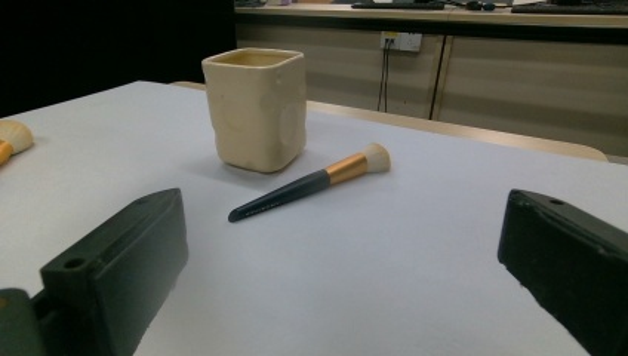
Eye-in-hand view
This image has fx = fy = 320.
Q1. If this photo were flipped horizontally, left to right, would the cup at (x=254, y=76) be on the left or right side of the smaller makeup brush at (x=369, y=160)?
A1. right

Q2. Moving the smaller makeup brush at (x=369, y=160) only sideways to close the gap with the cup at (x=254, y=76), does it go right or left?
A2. left

